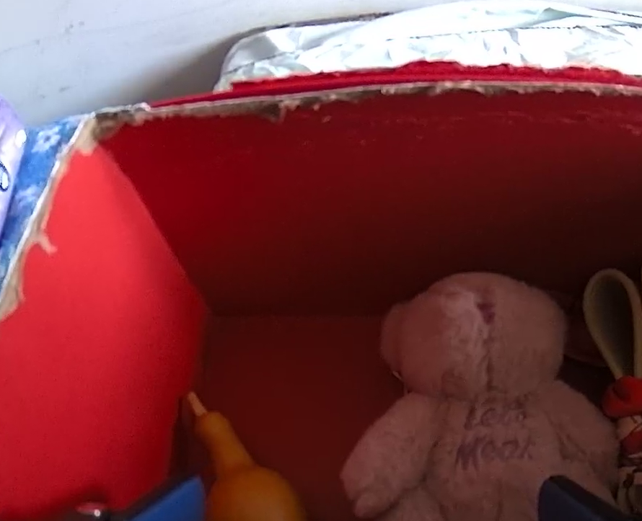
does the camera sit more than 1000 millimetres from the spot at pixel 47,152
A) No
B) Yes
A) No
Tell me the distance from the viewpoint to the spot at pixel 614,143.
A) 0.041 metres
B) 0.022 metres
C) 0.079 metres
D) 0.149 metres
D) 0.149 metres
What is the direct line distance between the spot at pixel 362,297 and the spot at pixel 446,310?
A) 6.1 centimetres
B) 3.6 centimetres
A) 6.1 centimetres
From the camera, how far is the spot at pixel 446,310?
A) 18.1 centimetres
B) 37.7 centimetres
A) 18.1 centimetres
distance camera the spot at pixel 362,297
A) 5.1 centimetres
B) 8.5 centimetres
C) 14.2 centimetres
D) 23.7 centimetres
D) 23.7 centimetres
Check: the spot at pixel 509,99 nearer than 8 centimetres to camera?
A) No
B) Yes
A) No
